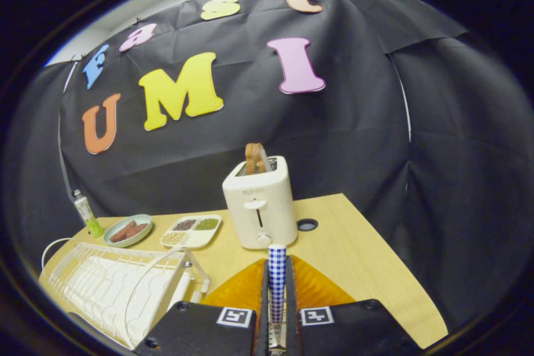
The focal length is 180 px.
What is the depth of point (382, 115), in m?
0.588
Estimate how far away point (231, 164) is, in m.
0.631
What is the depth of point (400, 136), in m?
0.608
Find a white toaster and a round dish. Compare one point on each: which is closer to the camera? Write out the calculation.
White toaster: at (259, 197), depth ≈ 30.7 cm
Round dish: at (142, 219), depth ≈ 53.2 cm
Compare the depths: 30.7 < 53.2
Closer to the camera: white toaster
